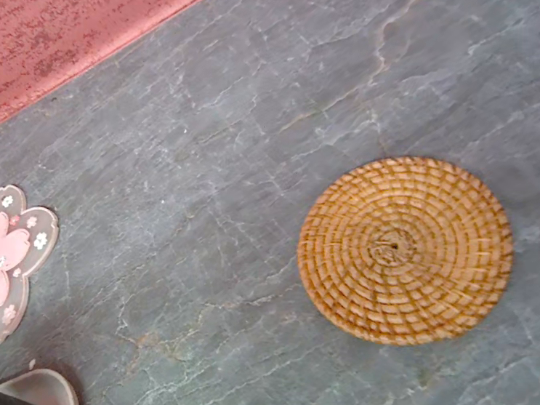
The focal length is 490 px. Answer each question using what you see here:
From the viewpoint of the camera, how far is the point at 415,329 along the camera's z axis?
0.27 metres

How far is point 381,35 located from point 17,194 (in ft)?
1.08

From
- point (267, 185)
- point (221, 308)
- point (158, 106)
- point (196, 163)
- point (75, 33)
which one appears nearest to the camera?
point (221, 308)

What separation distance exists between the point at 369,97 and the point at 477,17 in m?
0.08

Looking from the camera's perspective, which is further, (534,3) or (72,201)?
(72,201)

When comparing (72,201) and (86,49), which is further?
(86,49)

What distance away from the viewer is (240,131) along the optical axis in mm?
379

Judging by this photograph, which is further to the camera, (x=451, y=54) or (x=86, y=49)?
(x=86, y=49)

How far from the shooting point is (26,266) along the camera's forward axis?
37.3 cm

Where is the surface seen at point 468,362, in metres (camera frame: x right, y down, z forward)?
(0.091, 0.072, 0.261)

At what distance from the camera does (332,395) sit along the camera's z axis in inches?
10.56

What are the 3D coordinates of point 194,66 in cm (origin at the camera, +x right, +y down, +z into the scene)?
(-7.0, -11.2, 43.3)

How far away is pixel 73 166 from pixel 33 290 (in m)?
0.11

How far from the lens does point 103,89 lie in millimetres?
459

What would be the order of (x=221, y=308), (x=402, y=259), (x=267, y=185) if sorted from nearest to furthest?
(x=402, y=259) < (x=221, y=308) < (x=267, y=185)

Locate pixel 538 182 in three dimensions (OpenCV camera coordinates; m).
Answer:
(0.134, -0.009, 0.295)

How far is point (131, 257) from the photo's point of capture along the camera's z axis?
1.148 feet

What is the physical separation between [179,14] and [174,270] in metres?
0.26

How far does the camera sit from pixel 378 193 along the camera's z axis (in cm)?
31.4

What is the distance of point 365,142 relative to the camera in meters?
0.34

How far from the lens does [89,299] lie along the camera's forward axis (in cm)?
34.2

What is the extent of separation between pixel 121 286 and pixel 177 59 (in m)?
0.21

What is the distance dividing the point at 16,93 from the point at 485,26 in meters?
0.44
